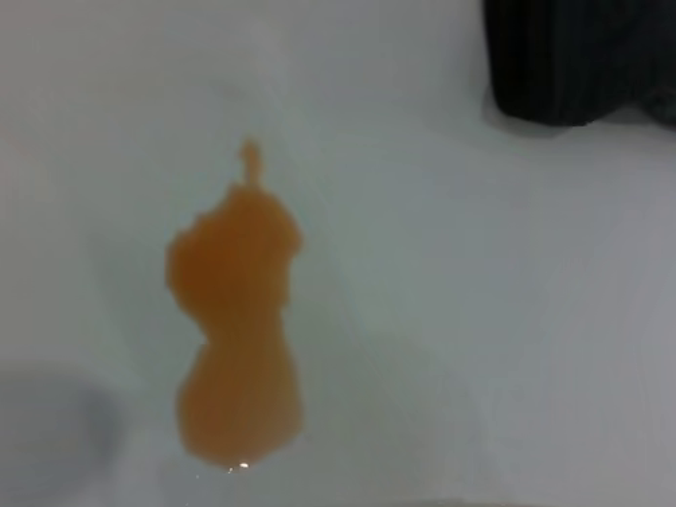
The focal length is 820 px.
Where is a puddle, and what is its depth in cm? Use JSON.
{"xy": [238, 324], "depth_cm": 22.2}
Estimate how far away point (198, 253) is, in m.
0.225
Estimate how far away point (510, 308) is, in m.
0.243
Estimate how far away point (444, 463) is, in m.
0.226
